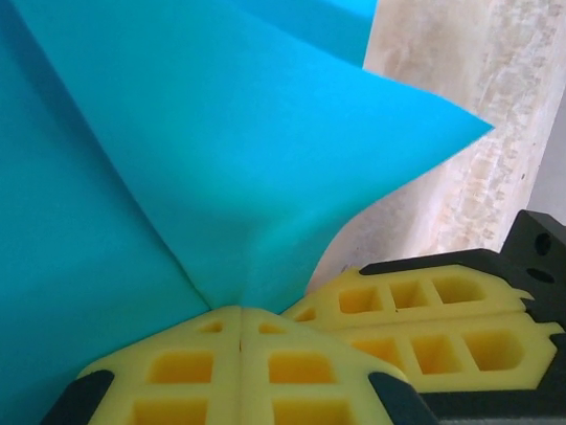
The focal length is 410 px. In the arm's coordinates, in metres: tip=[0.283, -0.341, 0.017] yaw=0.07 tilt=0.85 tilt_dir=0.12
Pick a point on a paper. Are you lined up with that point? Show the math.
Paper: pixel (118, 131)
Going straight down, the gripper lands at: (234, 322)
Error right in the picture ≈ -0.023 m
Error up in the picture ≈ 0.052 m
Picture right, in the arm's axes = (cos(yaw), sin(yaw)) = (cos(0.07), sin(0.07)) = (0.998, 0.070)
Picture up, in the arm's axes = (-sin(yaw), cos(yaw)) = (-0.070, 0.998)
Move = error right × picture right + error up × picture up = -0.023 × (0.998, 0.070) + 0.052 × (-0.070, 0.998) = (-0.027, 0.050) m
New position = tip + move = (0.283, -0.341) + (-0.027, 0.050) = (0.256, -0.291) m
Length of the move = √((-0.027)² + 0.050²) = 0.057 m
Lined up (within 0.02 m)? 0.057 ≥ 0.02, so no
